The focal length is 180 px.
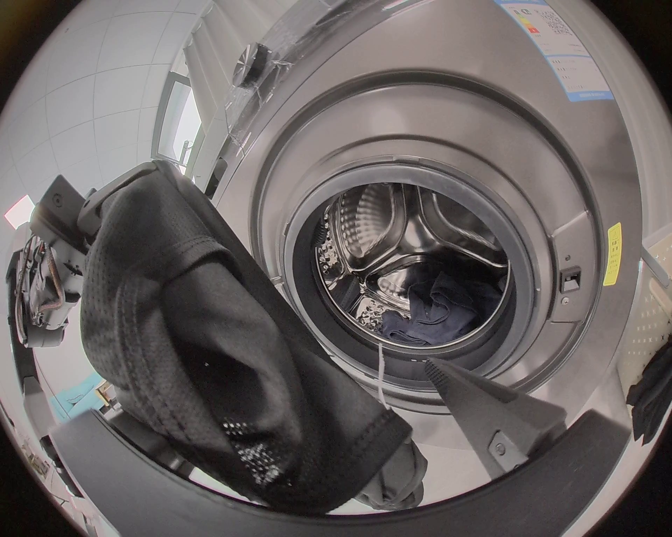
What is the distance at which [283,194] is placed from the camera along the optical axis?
0.214 metres

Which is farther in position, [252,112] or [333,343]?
[333,343]

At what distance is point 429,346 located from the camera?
0.957 ft

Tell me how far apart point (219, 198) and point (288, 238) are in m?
0.173

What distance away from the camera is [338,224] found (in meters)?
0.538

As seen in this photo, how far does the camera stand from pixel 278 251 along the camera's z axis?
0.881 ft

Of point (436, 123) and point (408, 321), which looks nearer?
point (436, 123)

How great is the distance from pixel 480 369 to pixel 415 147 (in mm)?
255

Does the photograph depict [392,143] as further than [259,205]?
No

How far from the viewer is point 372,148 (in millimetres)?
139

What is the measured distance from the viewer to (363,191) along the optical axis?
459 millimetres

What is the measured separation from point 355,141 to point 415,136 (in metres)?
0.053

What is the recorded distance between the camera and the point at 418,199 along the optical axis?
0.376 metres

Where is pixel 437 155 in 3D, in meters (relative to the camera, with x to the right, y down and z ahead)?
(0.078, -0.087, 0.115)

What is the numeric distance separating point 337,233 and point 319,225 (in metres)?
0.294

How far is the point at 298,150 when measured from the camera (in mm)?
173

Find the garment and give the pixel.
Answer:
(210,336)

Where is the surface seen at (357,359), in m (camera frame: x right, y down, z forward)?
(0.038, 0.162, 0.299)
